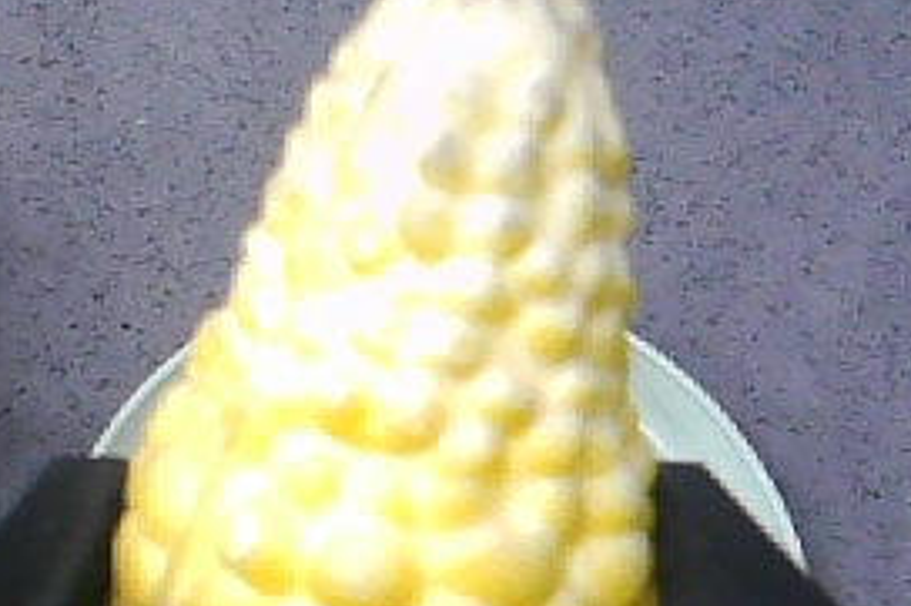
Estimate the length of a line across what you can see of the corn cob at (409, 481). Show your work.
True size ≈ 3.4 cm
Opposite edges: (130, 472), (659, 490)
Size in pixels = √((659 − 130)² + (490 − 472)²) = 529 px
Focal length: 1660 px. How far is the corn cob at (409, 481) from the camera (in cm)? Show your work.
Distance from the camera = focal length × true size ÷ size in pixels = 1660 × 3.4 ÷ 529 = 10.7 cm
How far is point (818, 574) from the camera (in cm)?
46.6
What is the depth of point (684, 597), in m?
0.098
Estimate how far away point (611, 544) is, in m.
0.100
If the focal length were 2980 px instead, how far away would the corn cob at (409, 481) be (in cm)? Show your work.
Distance from the camera = focal length × true size ÷ size in pixels = 2980 × 3.4 ÷ 529 = 19.2 cm
